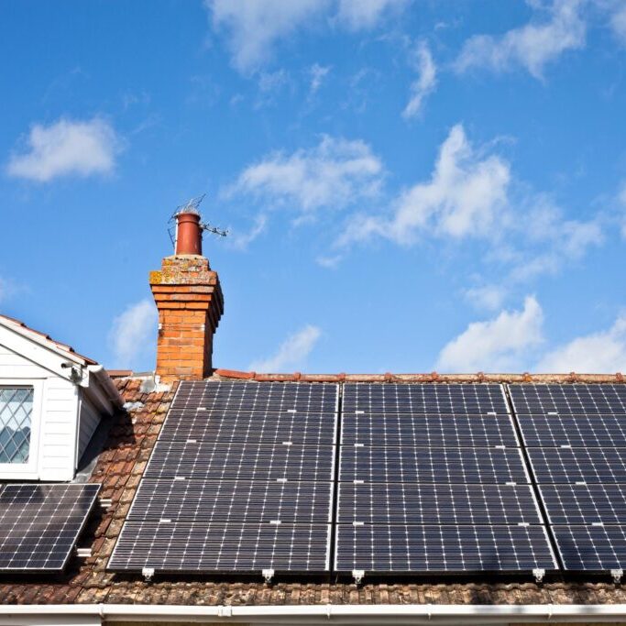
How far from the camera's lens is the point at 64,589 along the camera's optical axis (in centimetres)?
952

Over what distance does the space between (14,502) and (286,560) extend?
335cm

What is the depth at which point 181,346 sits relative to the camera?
542 inches

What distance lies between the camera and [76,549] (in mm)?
10039

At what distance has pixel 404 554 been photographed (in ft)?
31.2

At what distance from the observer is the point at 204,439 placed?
37.8 feet

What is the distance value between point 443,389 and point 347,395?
1333mm

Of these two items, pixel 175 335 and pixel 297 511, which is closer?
pixel 297 511

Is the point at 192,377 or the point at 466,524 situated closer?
the point at 466,524

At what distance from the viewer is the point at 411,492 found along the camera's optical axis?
1044 centimetres

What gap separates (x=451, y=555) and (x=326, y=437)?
254 centimetres

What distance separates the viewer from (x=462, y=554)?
9.49 m

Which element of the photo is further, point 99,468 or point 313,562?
point 99,468

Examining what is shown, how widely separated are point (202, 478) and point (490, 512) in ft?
10.9

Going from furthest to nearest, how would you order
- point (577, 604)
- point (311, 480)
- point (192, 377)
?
point (192, 377)
point (311, 480)
point (577, 604)

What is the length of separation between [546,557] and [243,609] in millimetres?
3124

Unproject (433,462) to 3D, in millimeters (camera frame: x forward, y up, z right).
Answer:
(11008, -1784, 1434)

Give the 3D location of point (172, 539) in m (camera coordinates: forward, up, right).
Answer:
(9.88, -2.43, -1.50)

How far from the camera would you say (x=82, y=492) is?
10.6 metres

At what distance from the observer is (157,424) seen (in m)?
12.4

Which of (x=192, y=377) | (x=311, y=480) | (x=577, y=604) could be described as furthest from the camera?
(x=192, y=377)

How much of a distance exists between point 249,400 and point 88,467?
2.28 m

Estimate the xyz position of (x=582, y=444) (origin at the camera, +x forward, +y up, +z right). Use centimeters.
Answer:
(1130, -161, 330)
